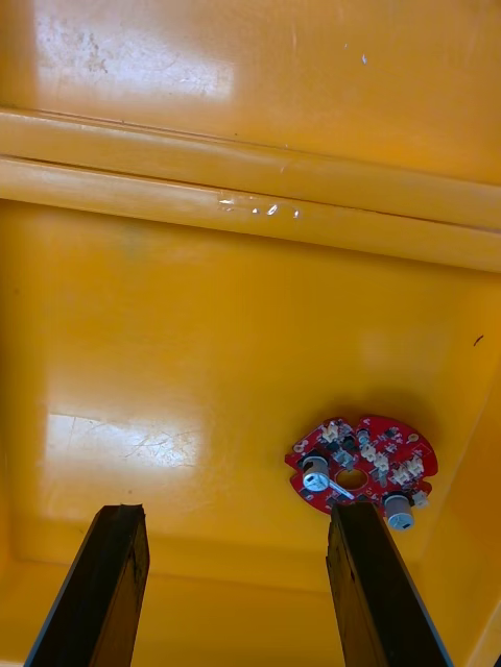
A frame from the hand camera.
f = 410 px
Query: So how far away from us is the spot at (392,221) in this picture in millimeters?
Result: 153 mm
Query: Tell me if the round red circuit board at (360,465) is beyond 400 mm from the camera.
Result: No
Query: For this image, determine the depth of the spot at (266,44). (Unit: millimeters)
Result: 190 mm
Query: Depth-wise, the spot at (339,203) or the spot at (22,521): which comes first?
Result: The spot at (339,203)
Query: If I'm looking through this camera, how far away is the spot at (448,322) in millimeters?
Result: 235 mm
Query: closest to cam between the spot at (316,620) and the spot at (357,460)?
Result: The spot at (357,460)
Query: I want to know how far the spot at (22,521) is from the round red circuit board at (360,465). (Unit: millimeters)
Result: 237 mm
